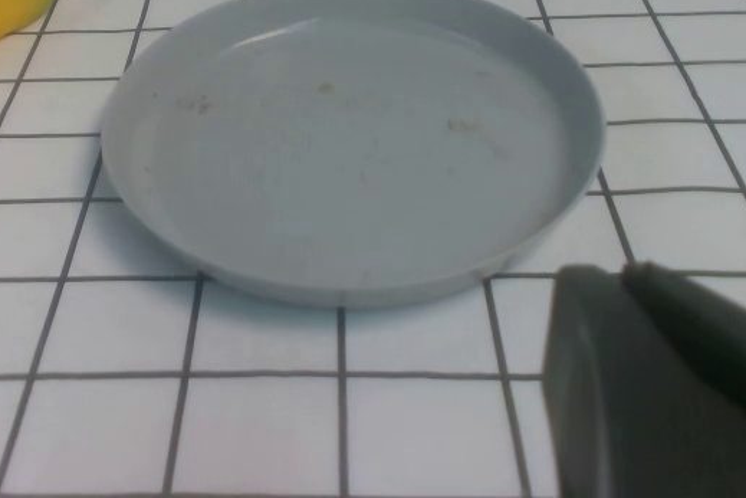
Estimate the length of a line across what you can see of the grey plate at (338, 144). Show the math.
Physical size ~ 18.3 cm
Edge pixels: (102, 143), (602, 143)
Apparent size = 602 - 102 = 500 px
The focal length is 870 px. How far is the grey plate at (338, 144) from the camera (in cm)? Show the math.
Distance = focal length * physical size / apparent size = 870 * 18.3 / 500 = 31.8 cm
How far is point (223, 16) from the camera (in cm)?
39.4
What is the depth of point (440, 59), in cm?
38.2
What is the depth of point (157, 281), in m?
0.299
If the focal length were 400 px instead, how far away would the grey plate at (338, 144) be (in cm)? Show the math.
Distance = focal length * physical size / apparent size = 400 * 18.3 / 500 = 14.6 cm
